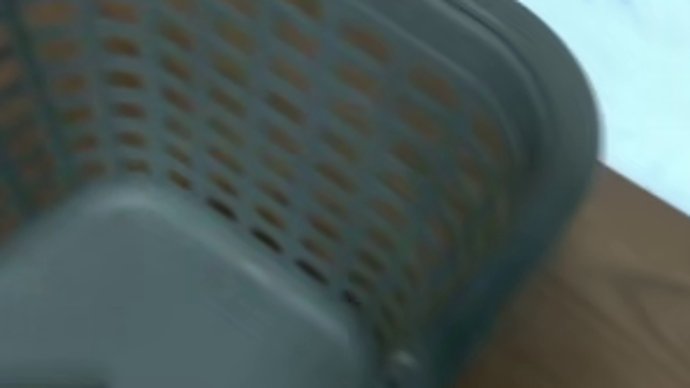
I'd like the distance from the camera to the spot at pixel 259,112.
A) 70 centimetres
B) 42 centimetres
B
The spot at pixel 372,87 is how far from the camera?
A) 13 centimetres
B) 35 centimetres
C) 21 centimetres
D) 57 centimetres
B
Please give distance of the spot at pixel 572,126 from the spot at pixel 101,212.
A) 34 centimetres
B) 54 centimetres
C) 14 centimetres
D) 22 centimetres
A
